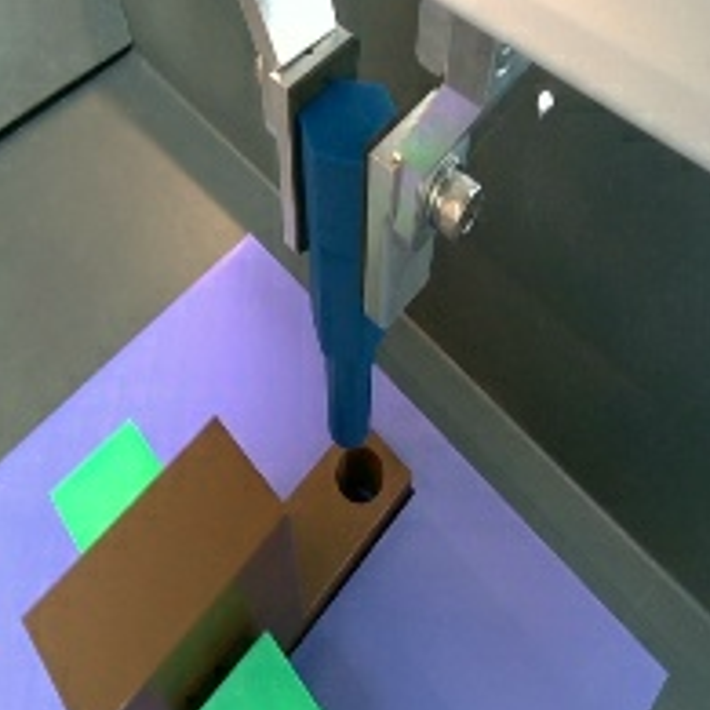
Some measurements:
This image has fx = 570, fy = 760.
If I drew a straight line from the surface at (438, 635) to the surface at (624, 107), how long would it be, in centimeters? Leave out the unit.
17.1
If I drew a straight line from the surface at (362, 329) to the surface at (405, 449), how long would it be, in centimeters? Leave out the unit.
9.4
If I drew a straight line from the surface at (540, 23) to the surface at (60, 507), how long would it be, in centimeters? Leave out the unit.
16.2
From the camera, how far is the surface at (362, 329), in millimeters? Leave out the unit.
156
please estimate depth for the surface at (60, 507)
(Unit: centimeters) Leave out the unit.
16.7
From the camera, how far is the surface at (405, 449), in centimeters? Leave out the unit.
24.1
